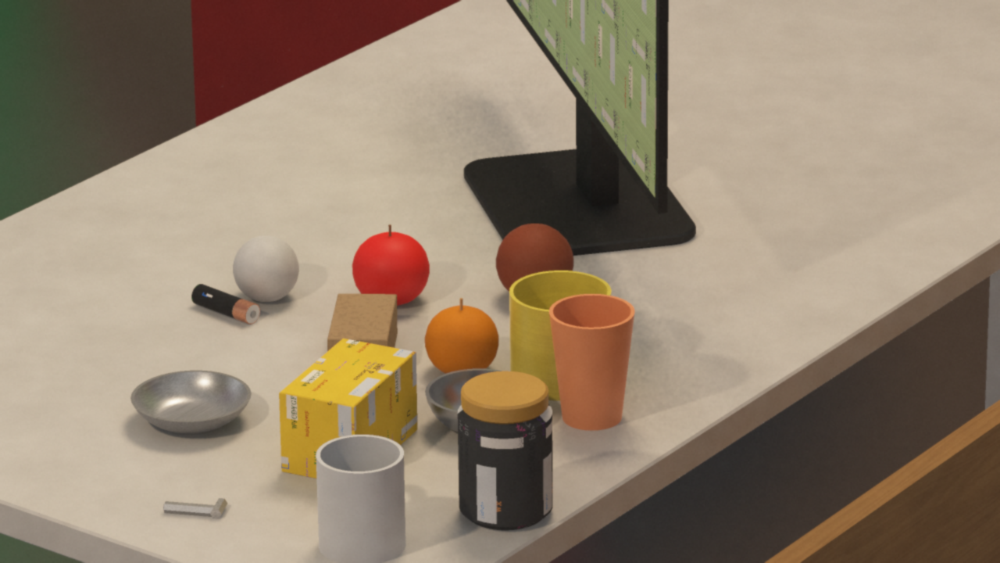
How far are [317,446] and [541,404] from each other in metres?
0.205

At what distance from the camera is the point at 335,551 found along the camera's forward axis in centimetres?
334.8

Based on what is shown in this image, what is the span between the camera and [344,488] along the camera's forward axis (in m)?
3.321

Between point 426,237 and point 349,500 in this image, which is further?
point 426,237

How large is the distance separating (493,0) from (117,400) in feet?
3.226

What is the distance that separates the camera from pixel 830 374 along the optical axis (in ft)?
12.148

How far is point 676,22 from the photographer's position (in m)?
4.406

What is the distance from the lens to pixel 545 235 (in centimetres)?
375.8

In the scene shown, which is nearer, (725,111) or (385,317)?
(385,317)

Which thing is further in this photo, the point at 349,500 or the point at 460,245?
the point at 460,245

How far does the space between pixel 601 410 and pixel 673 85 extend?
2.507 ft

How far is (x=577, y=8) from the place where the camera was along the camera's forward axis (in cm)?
388.3

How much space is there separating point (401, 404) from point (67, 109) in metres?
2.424

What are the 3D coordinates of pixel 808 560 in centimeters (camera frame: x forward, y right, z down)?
(306.1, 21.4, 19.3)

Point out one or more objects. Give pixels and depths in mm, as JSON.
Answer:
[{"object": "ball", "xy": [532, 252], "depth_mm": 3748}, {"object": "bowl", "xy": [191, 400], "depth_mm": 3602}]

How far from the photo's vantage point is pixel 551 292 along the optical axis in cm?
365.5

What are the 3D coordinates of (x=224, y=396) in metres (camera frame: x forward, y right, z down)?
(3.598, -0.224, 0.093)

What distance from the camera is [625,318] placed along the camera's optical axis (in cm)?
355.5
